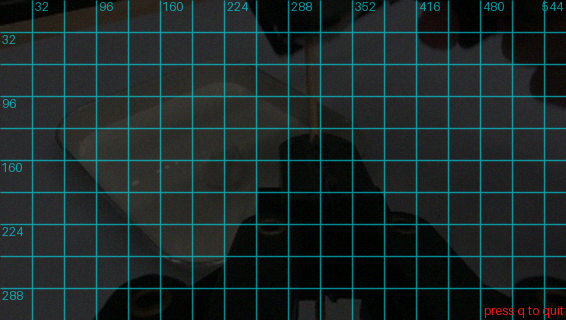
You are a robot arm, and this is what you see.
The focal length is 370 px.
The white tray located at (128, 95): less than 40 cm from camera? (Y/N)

Y

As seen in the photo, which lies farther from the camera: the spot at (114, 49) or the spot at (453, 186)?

spot at (114, 49)

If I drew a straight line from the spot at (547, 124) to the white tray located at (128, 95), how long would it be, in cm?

33.3

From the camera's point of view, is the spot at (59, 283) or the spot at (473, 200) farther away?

spot at (473, 200)

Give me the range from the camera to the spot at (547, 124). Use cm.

31.2

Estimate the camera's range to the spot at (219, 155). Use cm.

23.5

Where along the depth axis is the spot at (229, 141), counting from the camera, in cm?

25.1

